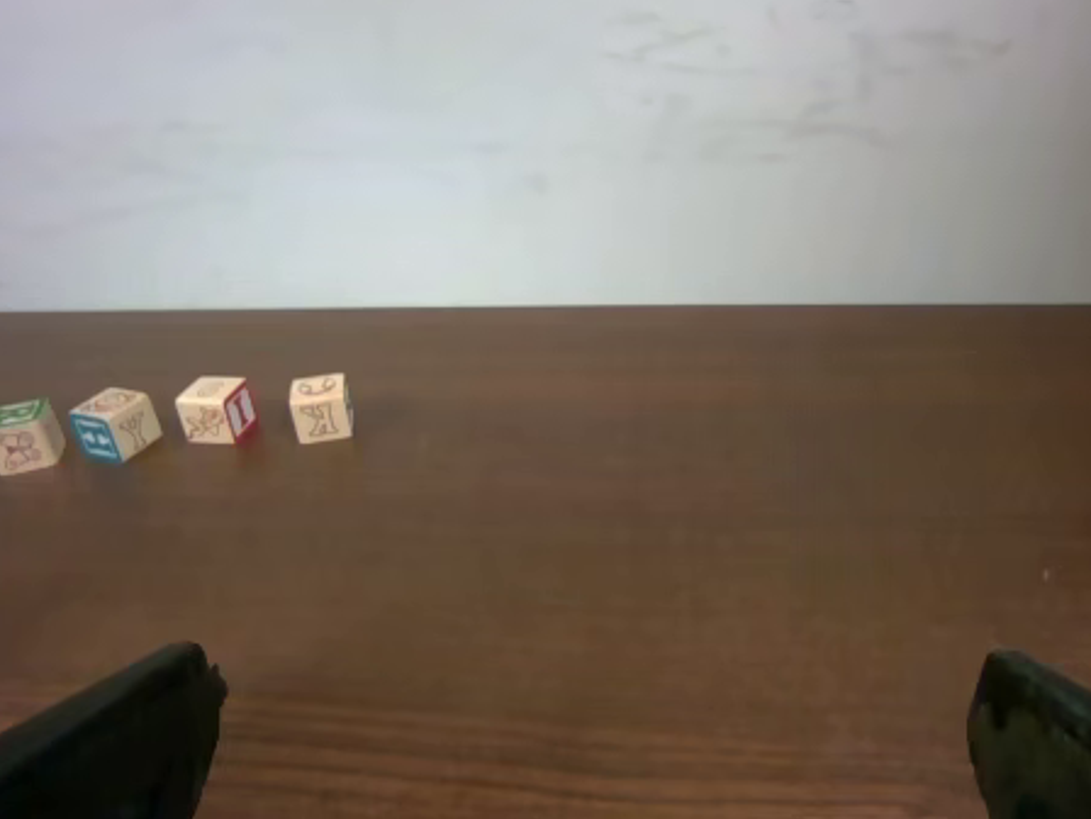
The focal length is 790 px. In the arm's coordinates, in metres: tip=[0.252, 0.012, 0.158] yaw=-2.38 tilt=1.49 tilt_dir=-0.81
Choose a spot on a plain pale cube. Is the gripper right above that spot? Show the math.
Plain pale cube: at (317, 396)
Where the gripper would land: below the picture
Gap right in the picture ≈ -0.166 m
Gap up in the picture ≈ 0.332 m
Picture right, in the arm's axes = (cos(yaw), sin(yaw)) = (cos(-2.38), sin(-2.38)) = (-0.724, -0.690)
Picture up, in the arm's axes = (-sin(yaw), cos(yaw)) = (0.690, -0.724)
Move = gap right × picture right + gap up × picture up = -0.166 × (-0.724, -0.690) + 0.332 × (0.690, -0.724) = (0.349, -0.126) m
New position = tip + move = (0.252, 0.012) + (0.349, -0.126) = (0.601, -0.114) m
Length of the move = √(0.349² + (-0.126)²) = 0.371 m
Lined up (within 0.02 m)? 0.371 ≥ 0.02, so no
